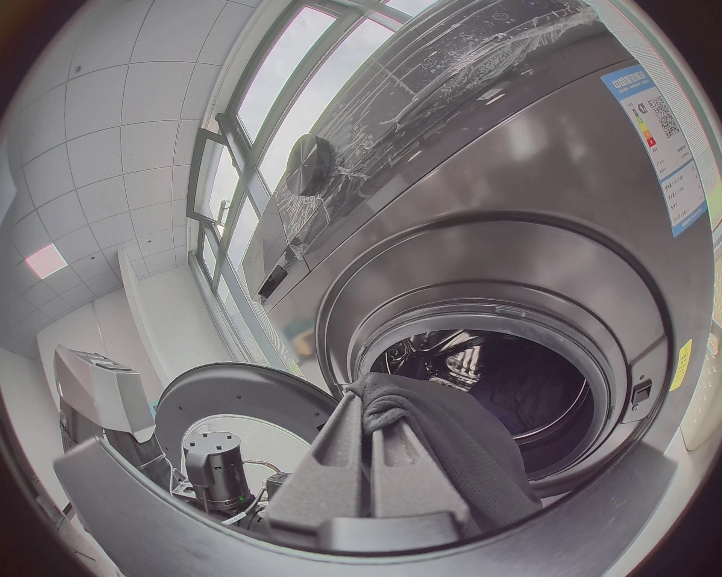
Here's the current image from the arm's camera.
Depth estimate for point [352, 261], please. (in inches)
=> 7.4 inches
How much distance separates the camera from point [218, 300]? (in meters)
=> 3.245 meters
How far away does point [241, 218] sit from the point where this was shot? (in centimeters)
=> 180.9 centimeters
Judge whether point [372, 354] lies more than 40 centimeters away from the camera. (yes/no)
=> no
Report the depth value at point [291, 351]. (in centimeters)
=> 36.2 centimeters
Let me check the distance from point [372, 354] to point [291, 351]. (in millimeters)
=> 208 millimeters
